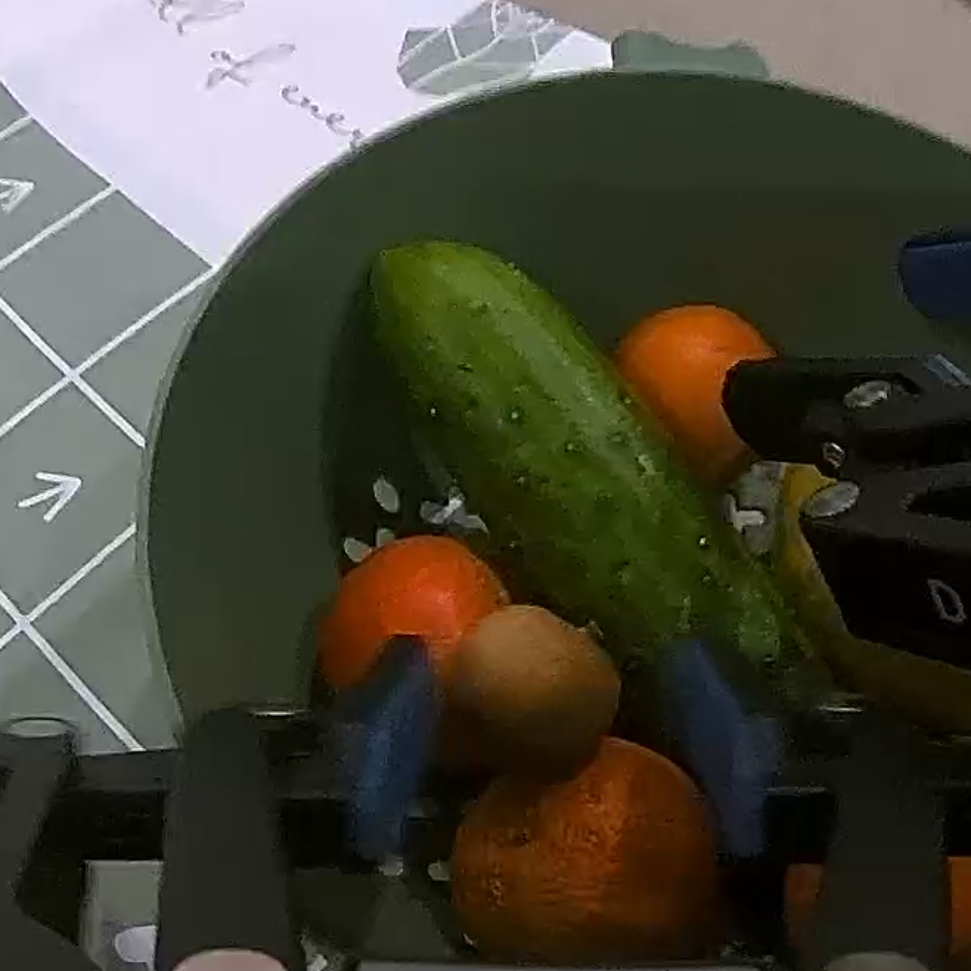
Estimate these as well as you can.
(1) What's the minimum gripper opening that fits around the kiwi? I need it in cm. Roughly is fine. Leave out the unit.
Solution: 3
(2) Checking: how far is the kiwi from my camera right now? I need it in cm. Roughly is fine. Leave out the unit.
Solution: 16
